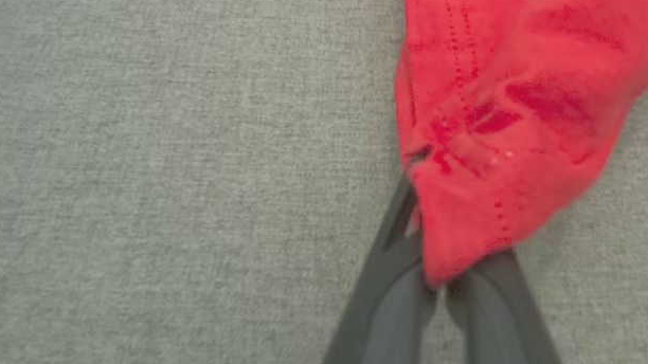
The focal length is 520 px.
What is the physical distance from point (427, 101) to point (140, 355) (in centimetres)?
9.0

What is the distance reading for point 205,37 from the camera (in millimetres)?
169

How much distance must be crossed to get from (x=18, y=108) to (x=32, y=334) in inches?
2.59

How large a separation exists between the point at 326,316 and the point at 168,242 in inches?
1.69

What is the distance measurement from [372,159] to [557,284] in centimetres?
5.8

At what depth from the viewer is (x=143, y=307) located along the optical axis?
0.425 feet

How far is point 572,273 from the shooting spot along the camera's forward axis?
12.3 cm

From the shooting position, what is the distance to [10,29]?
177 mm

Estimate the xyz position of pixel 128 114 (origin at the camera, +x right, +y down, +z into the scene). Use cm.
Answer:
(-5.4, -1.9, 15.6)

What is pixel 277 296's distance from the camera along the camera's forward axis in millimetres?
128

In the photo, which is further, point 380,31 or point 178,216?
point 380,31

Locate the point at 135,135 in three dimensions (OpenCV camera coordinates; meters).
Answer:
(-0.050, -0.013, 0.152)

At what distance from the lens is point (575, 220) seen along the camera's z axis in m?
0.129

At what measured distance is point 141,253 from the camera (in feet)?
0.445

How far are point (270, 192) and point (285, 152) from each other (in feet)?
0.040

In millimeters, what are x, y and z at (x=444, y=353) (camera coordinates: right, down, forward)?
(26, 38, 113)

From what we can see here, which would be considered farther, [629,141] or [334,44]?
[334,44]

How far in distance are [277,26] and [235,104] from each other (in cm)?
3.3

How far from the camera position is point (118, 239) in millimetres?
138

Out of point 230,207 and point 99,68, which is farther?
point 99,68

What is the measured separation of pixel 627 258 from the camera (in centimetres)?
12.3
